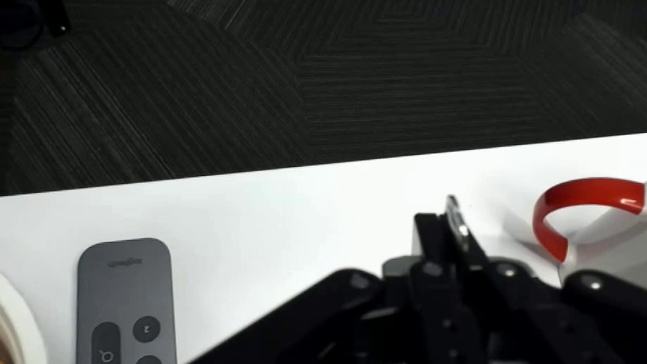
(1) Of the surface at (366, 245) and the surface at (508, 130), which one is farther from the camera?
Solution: The surface at (508, 130).
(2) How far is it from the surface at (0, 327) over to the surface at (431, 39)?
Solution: 1.39 meters.
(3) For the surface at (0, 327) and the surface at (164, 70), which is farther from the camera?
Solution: The surface at (164, 70).
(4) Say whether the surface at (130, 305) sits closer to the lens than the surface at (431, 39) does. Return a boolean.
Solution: True
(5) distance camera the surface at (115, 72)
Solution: 1.22 meters.
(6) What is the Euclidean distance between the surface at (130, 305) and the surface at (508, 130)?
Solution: 1.26 meters.
